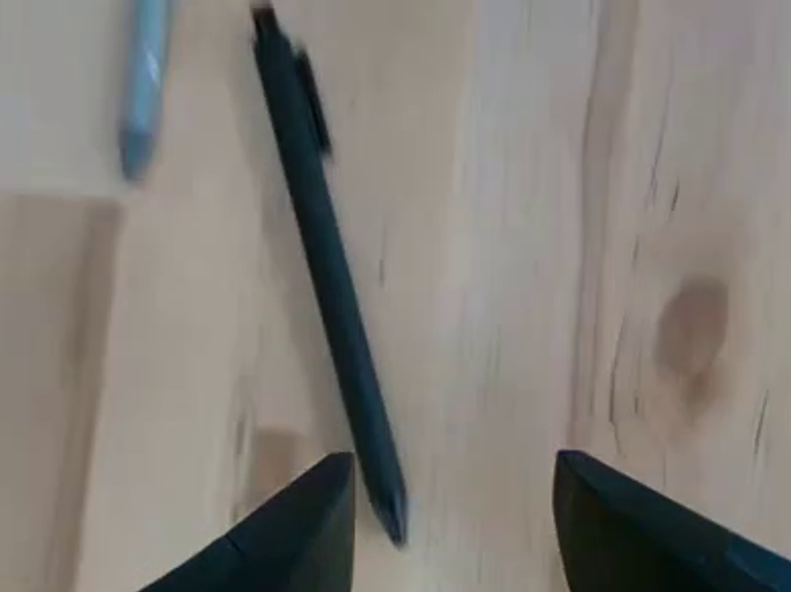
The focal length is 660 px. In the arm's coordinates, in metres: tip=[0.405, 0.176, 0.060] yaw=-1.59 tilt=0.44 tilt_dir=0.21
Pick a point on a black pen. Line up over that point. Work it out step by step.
Black pen: at (327, 264)
Where the gripper would land: (466, 457)
Gap right in the picture ≈ -0.035 m
Gap up in the picture ≈ 0.049 m
Picture right, in the arm's axes = (cos(yaw), sin(yaw)) = (cos(-1.59), sin(-1.59)) = (-0.019, -1.000)
Picture up, in the arm's axes = (-sin(yaw), cos(yaw)) = (1.000, -0.019)
Move = gap right × picture right + gap up × picture up = -0.035 × (-0.019, -1.000) + 0.049 × (1.000, -0.019) = (0.050, 0.034) m
New position = tip + move = (0.405, 0.176) + (0.050, 0.034) = (0.455, 0.210) m
Distance to move = √(0.050² + 0.034²) = 0.060 m
Lined up to begin with (within 0.02 m)? 0.060 ≥ 0.02, so no
